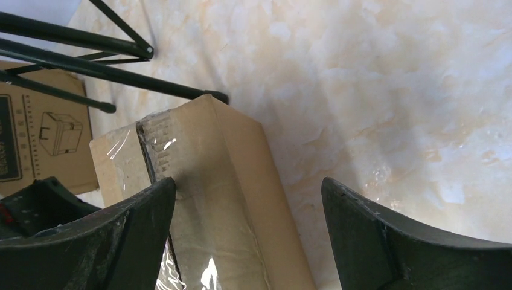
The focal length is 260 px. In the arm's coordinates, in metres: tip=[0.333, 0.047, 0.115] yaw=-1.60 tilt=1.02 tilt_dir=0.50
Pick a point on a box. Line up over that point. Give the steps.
Box: at (196, 143)
Where the gripper would land: (249, 182)
Error right in the picture ≈ -0.024 m
Error up in the picture ≈ 0.022 m
Picture right, in the arm's axes = (cos(yaw), sin(yaw)) = (cos(-1.60), sin(-1.60)) = (-0.029, -1.000)
Picture up, in the arm's axes = (-sin(yaw), cos(yaw)) = (1.000, -0.029)
Move = error right * picture right + error up * picture up = -0.024 * (-0.029, -1.000) + 0.022 * (1.000, -0.029) = (0.023, 0.023) m
Target = tip + move = (0.333, 0.047) + (0.023, 0.023) = (0.356, 0.070) m
Length of the move = sqrt(0.023^2 + 0.023^2) = 0.033 m
Already lined up (within 0.02 m)? 0.033 >= 0.02, so no
